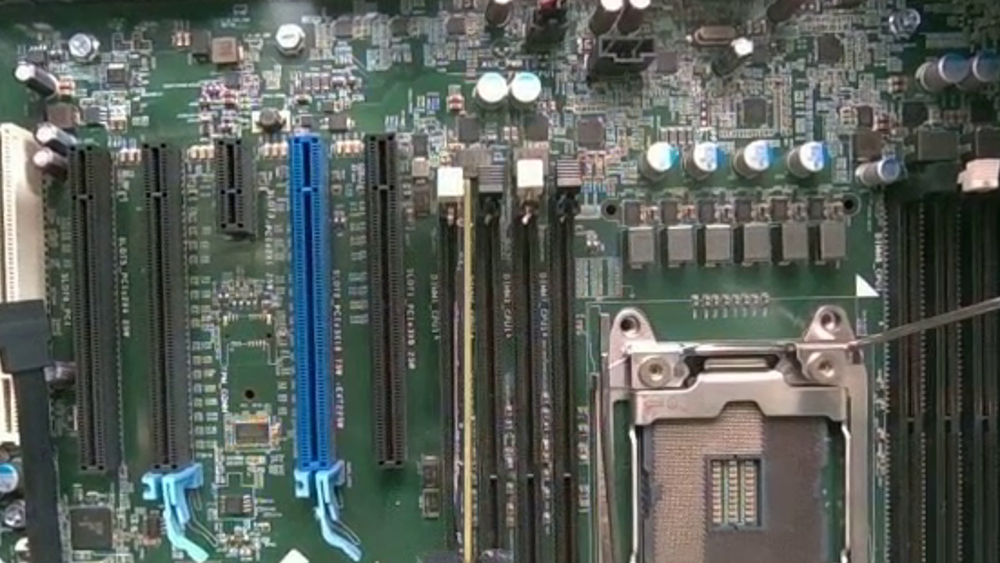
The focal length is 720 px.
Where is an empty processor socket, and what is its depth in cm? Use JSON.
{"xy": [735, 491], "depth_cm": 19.9}
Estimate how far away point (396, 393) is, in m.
0.198
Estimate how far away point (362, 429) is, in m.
0.202
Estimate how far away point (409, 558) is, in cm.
20.3
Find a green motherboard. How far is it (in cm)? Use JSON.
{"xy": [253, 385], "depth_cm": 20.2}
